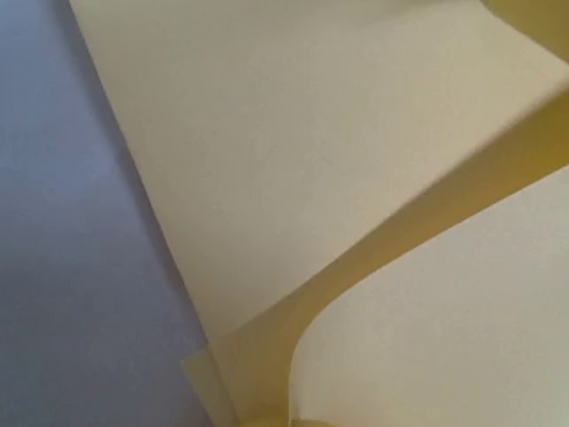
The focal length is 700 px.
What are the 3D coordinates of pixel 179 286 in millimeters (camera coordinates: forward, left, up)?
(88, 13, -9)

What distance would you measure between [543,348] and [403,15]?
55 millimetres

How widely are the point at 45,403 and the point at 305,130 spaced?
47mm

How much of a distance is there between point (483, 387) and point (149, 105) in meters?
0.064

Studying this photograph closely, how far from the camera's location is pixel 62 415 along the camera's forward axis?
0.283ft

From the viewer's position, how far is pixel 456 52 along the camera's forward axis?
9.5 cm

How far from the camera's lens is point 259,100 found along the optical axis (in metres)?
0.088

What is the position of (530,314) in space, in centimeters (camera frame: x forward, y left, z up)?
(10.6, -3.7, -1.5)

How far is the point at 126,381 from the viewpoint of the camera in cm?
8.8

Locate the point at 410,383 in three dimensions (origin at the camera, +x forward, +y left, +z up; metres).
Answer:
(0.101, -0.018, -0.024)

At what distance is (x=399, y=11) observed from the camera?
0.092 metres

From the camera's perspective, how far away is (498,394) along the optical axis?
0.106m

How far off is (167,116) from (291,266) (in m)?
0.025

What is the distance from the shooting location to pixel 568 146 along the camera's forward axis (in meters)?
0.103

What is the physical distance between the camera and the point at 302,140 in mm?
90

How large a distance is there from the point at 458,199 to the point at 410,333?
20mm

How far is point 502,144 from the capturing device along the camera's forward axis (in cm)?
10.0

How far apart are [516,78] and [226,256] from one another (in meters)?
0.048
